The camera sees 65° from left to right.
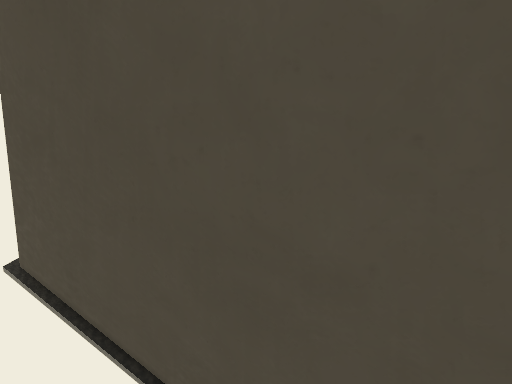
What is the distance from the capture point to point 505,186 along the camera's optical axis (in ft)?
3.300

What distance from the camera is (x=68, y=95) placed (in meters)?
1.720

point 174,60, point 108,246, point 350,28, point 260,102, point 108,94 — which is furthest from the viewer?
point 108,246

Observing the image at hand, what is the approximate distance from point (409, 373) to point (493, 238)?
60.8cm

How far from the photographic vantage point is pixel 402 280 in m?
1.262

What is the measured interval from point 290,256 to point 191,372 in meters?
1.087

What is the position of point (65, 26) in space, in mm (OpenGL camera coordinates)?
(-738, 641, -1562)

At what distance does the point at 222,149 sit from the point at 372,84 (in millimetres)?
565

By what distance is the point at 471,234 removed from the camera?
1096 millimetres

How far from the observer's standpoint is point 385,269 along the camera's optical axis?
4.189ft

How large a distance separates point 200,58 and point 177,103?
19.9 centimetres

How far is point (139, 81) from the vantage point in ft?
4.865

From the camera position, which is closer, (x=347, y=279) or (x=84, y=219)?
(x=347, y=279)

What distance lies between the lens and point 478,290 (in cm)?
115.0

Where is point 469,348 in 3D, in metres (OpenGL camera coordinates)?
(0.656, -0.481, -1.239)

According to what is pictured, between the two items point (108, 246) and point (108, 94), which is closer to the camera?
point (108, 94)

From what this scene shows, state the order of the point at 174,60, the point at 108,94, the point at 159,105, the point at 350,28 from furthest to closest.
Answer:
the point at 108,94
the point at 159,105
the point at 174,60
the point at 350,28

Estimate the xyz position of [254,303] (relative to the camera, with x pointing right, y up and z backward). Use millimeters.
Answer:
(-6, -458, -1655)

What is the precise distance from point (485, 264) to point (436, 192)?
9.56 inches

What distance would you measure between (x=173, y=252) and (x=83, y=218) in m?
0.590

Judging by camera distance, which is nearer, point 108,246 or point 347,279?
point 347,279

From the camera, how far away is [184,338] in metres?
2.028

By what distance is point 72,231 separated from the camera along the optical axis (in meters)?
2.160
